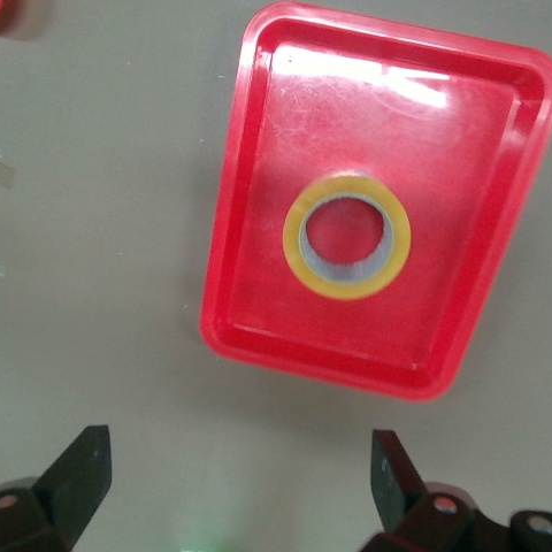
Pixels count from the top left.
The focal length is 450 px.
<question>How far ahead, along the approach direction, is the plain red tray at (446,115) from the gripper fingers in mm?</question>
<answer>roughly 248 millimetres</answer>
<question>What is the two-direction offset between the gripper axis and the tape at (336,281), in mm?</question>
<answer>right 71 millimetres and up 27 millimetres</answer>
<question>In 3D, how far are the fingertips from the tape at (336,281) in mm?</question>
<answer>roughly 266 millimetres</answer>
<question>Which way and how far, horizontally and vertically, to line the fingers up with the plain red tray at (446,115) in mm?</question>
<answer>right 166 millimetres and up 176 millimetres</answer>
